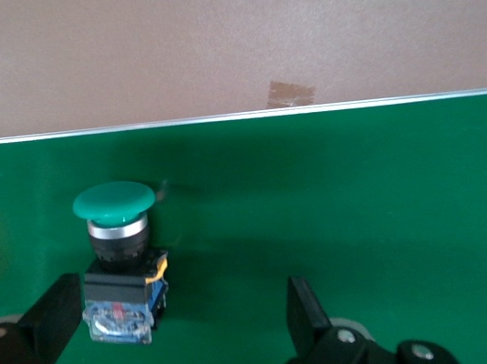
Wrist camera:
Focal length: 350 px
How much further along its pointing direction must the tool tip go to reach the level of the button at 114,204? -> 12 millimeters.
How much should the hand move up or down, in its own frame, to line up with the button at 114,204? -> 36 millimeters up.
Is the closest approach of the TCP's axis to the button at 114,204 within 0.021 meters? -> No.
